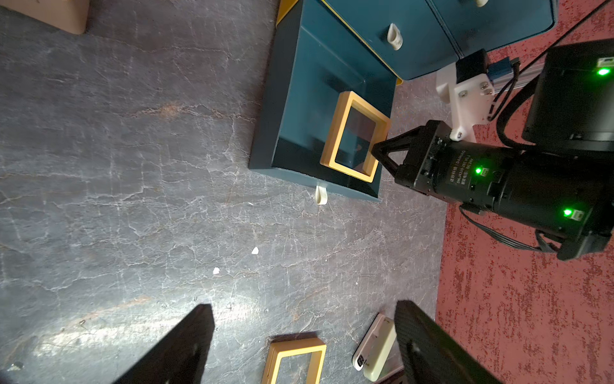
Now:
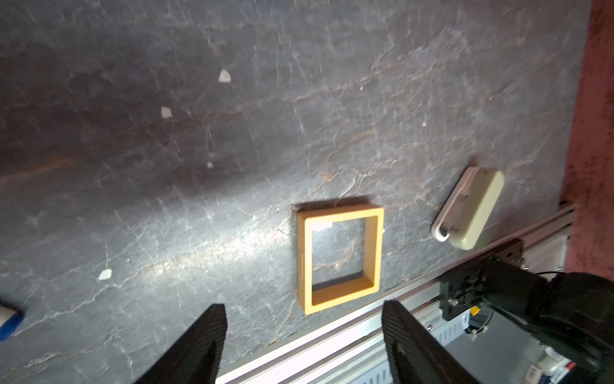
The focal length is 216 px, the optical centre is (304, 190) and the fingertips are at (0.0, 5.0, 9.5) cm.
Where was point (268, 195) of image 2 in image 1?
[256, 329]
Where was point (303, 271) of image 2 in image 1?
out of view
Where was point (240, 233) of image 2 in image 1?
[230, 358]
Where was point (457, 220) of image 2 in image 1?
[369, 355]
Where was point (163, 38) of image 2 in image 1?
[231, 229]
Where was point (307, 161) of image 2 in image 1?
[286, 305]
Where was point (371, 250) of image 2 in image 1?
[312, 377]
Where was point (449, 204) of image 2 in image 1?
[365, 341]
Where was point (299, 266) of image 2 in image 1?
out of view
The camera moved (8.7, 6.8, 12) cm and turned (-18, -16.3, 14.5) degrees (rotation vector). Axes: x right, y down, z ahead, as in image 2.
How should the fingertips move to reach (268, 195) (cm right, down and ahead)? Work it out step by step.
In image 1: (256, 329)
Lens distortion: small
Corrected for the turn = (256, 329) rotated by (18, 16.3, -14.5) degrees = (344, 246)
Shift in x = 344 − 268 = 76 px
Pixels from centre = 344 − 304 = 40 px
Depth = (focal length × move right − pixels from centre × move ahead) / shift = (216 × 8.7 − 40 × 12) / 76 = (1879.2 − 480) / 76 = 1399.2 / 76 = 18.4 cm
Right of the camera = (x − centre x) × depth / focal length = (268 − 304) × 18.4 / 216 = -3.1 cm
Down from the camera = (y − centre y) × depth / focal length = (195 − 190) × 18.4 / 216 = 0.4 cm
From the fingertips = (right, down, depth) − fingertips = (-3.1, 0.4, 18.4) − (0.0, 5.0, 9.5) = (-3.1, -4.6, 8.9) cm
Between the fingers? no
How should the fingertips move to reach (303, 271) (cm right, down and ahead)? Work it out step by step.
In image 1: out of view, so can't triangulate
Depth by eye ≈ 19.9 cm
Right of the camera ≈ -0.1 cm
Down from the camera ≈ 7.0 cm
From the fingertips = (right, down, depth) − fingertips = (-0.1, 7.0, 19.9) − (0.0, 5.0, 9.5) = (-0.1, 2.0, 10.4) cm
Between the fingers? no
